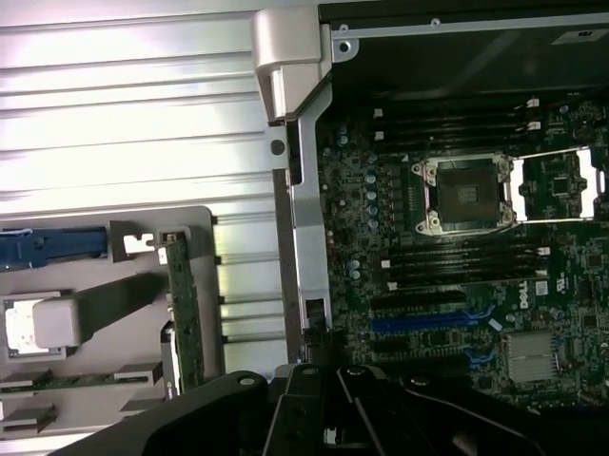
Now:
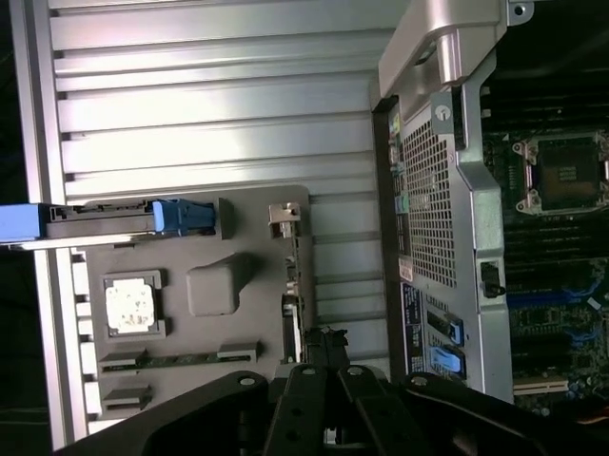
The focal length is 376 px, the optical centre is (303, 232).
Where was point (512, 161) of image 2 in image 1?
[411, 182]
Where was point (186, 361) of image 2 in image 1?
[85, 382]
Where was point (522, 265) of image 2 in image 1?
[423, 287]
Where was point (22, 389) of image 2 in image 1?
out of view
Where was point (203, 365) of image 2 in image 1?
[103, 385]
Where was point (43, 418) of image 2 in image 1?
hidden
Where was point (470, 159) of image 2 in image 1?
[304, 194]
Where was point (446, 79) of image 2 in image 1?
[277, 114]
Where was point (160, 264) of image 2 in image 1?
[63, 285]
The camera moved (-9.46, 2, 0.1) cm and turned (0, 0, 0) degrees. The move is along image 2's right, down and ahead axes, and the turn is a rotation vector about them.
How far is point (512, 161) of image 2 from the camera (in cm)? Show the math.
Match in image 1: (411, 182)
Lens distortion: small
Without the rotation = (411, 182) rotated by (0, 0, 0) degrees = (411, 182)
Disparity in x = 411 − 512 = -101 px
Pixels from centre = 411 − 303 = 108 px
Depth = (focal length × move right − pixels from centre × move ahead) ÷ disparity = (376 × (-9.46) − 108 × 0.1) ÷ (-101) = (-3556.96 − 10.8) ÷ (-101) = -3567.76 ÷ (-101) = 35.3 cm
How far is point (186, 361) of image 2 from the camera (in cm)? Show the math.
Match in image 1: (85, 382)
Lens distortion: small
Without the rotation = (85, 382) rotated by (0, 0, 0) degrees = (85, 382)
Disparity in x = 85 − 186 = -101 px
Pixels from centre = 85 − 303 = -218 px
Depth = (focal length × move right − pixels from centre × move ahead) ÷ disparity = (376 × (-9.46) − (-218) × 0.1) ÷ (-101) = (-3556.96 − (-21.8)) ÷ (-101) = -3535.16 ÷ (-101) = 35.0 cm
